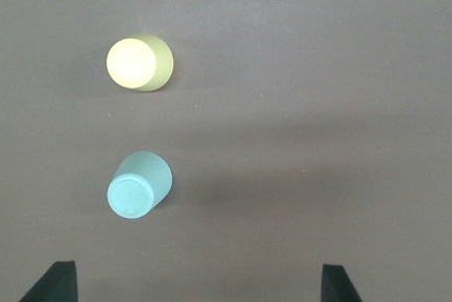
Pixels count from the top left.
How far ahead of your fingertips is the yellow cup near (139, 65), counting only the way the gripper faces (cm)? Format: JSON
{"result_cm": 32.3}

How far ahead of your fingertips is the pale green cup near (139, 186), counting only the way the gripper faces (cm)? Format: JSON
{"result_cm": 32.4}

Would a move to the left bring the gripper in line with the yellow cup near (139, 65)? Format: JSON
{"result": true}

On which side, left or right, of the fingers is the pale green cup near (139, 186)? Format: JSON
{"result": "left"}

